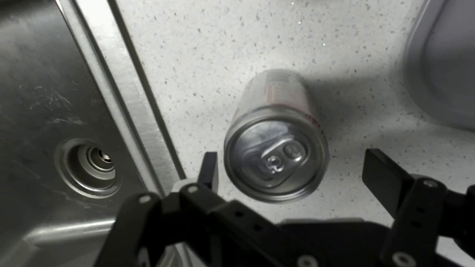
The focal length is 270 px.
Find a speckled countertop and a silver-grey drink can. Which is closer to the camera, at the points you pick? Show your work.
Speckled countertop: pixel (193, 66), depth: about 23.1 cm
Silver-grey drink can: pixel (276, 139), depth: about 13.6 cm
Depths: 13.6 < 23.1
Closer: silver-grey drink can
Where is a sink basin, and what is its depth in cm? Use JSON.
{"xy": [33, 129], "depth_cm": 43.7}
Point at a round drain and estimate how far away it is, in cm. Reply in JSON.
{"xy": [89, 168], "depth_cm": 49.5}
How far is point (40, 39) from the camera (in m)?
0.371
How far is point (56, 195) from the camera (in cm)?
48.7
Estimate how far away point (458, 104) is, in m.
0.211
